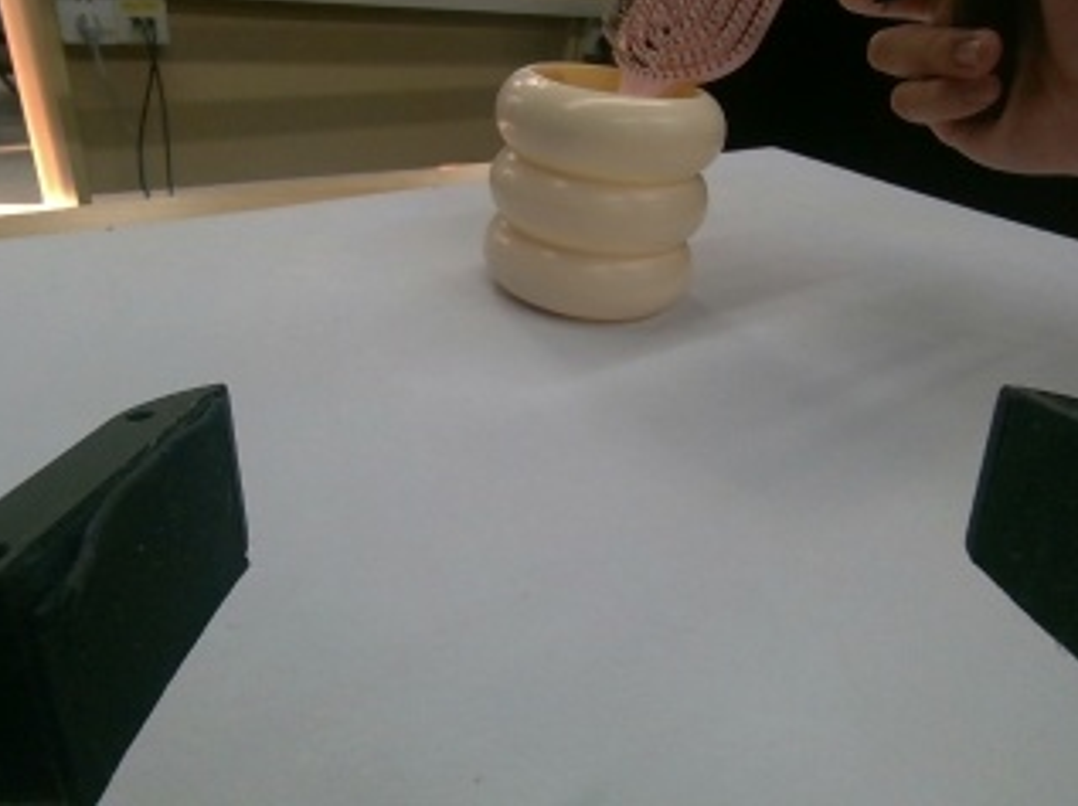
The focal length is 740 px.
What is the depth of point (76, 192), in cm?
138.7
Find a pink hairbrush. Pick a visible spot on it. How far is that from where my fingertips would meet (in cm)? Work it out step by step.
Where the fingertips would meet: pixel (593, 412), depth ≈ 11.2 cm
Pink hairbrush: pixel (688, 32), depth ≈ 31.8 cm
Ahead = object depth − fingertip depth = 31.8 − 11.2 = 20.6 cm
Right of the fingertips ≈ 6.0 cm
Down from the fingertips ≈ -16.0 cm
Total distance = √(ahead² + right² + down²) = √(20.6² + 6.0² + (-16.0)²) = 26.8 cm
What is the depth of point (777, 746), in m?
0.17
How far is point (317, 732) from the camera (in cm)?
15.8
